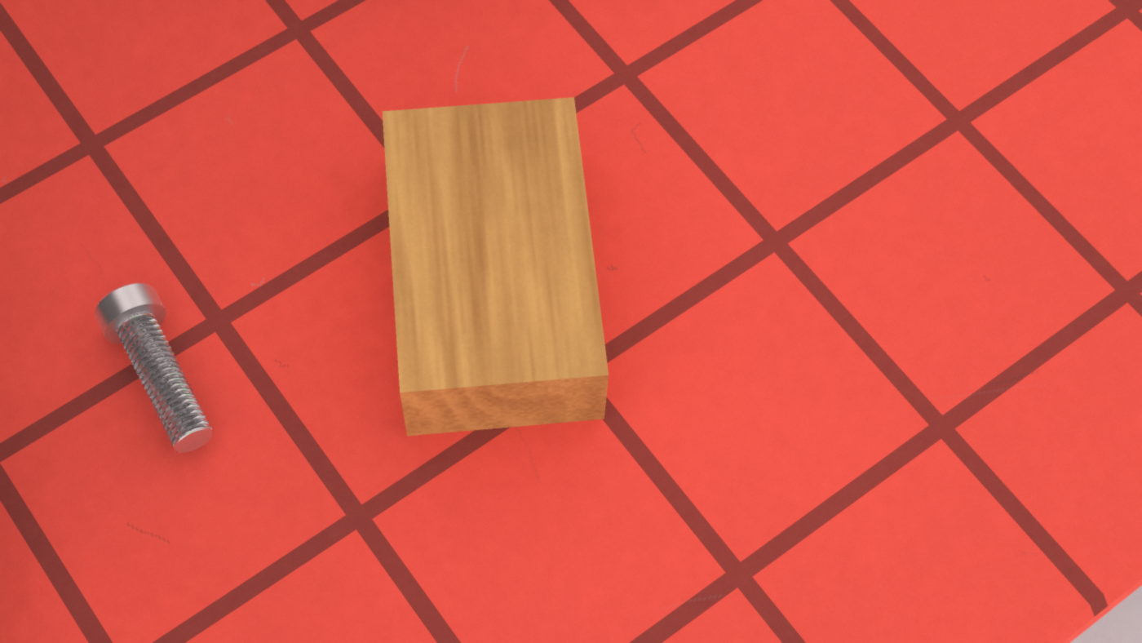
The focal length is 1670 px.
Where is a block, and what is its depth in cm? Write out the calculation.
Pixel: (493, 268)
Edge pixels: (483, 103), (507, 427)
Size in the image = √((507 − 483)² + (427 − 103)²) = 325 px
Physical size ≈ 6.4 cm
Distance = focal length × physical size ÷ size in the image = 1670 × 6.4 ÷ 325 = 32.9 cm
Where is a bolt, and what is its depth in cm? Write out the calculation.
Pixel: (154, 361)
Edge pixels: (117, 288), (197, 448)
Size in the image = √((197 − 117)² + (448 − 288)²) = 179 px
Physical size ≈ 3.5 cm
Distance = focal length × physical size ÷ size in the image = 1670 × 3.5 ÷ 179 = 32.7 cm
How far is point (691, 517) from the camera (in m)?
0.312
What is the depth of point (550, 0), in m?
0.365
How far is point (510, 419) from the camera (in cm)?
31.6
